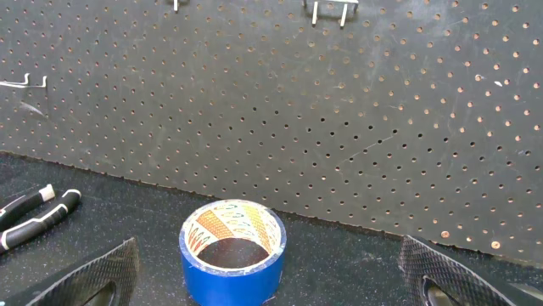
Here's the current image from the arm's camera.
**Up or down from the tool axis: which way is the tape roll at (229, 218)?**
down

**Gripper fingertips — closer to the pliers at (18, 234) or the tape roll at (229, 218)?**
the tape roll

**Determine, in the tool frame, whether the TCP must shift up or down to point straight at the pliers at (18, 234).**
down

